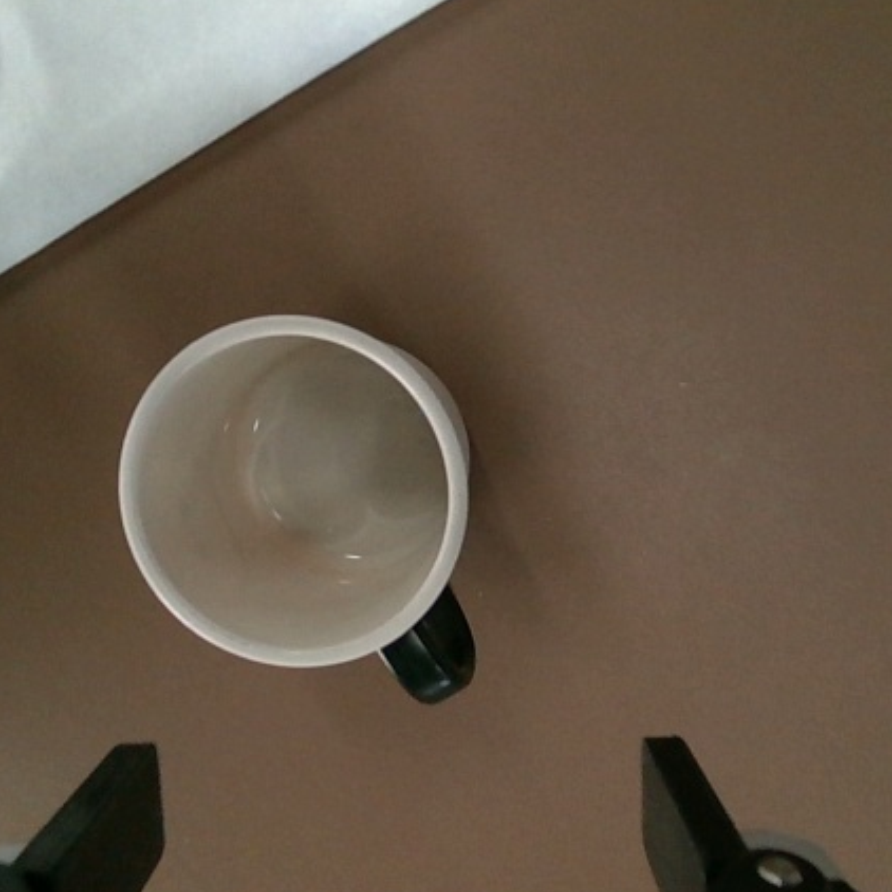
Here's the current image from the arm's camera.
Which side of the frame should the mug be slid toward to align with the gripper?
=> Right.
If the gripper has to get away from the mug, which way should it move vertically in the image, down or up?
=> Down.
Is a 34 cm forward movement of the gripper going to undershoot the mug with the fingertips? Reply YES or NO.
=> NO.
